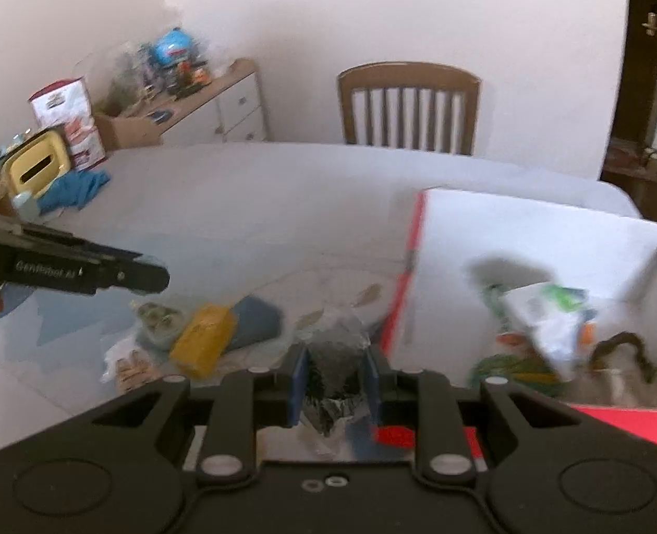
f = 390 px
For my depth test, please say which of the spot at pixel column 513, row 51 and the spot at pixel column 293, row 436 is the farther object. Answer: The spot at pixel column 513, row 51 is further.
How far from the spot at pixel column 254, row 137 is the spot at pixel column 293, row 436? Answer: It's about 123.4 centimetres.
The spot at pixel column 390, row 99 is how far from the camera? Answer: Maybe 122.2 centimetres.
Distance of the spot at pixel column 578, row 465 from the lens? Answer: Looks like 4.9 centimetres.
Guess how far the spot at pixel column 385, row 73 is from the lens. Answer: 111.5 centimetres from the camera.
